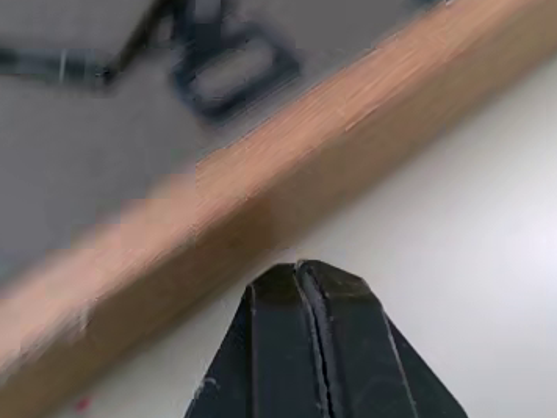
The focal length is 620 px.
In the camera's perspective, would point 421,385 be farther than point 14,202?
No

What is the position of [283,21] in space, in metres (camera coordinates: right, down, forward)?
(0.001, -0.034, 0.113)

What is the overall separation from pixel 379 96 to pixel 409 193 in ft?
0.090

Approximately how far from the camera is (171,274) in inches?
3.78

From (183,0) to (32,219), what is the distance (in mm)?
52

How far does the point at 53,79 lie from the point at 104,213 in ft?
0.106

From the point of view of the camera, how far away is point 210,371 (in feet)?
0.232

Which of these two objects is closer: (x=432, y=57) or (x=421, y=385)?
(x=421, y=385)

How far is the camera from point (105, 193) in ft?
0.320

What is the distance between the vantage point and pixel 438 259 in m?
0.116

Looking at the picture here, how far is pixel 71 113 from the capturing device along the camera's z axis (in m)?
0.108

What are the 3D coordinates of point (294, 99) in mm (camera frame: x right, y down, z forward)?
(3, -18, 103)

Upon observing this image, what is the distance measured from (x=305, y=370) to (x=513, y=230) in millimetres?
67

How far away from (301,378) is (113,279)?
0.036 meters

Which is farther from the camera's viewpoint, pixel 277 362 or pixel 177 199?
pixel 177 199

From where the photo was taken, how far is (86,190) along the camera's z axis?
9.9 cm

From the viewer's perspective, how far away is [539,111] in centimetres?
12.9

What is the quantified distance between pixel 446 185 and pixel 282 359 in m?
0.067

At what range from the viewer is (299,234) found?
116 mm

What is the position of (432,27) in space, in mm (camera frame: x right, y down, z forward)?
(26, -31, 107)

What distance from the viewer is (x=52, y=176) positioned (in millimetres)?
100
